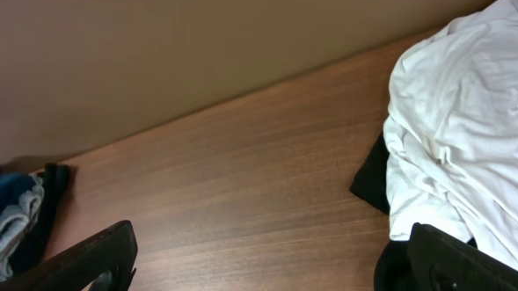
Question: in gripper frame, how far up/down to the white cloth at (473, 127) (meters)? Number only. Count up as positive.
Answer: -0.051

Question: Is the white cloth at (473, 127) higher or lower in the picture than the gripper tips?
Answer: higher

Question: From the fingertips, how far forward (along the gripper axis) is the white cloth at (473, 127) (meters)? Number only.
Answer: 0.211

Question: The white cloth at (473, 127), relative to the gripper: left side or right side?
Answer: right

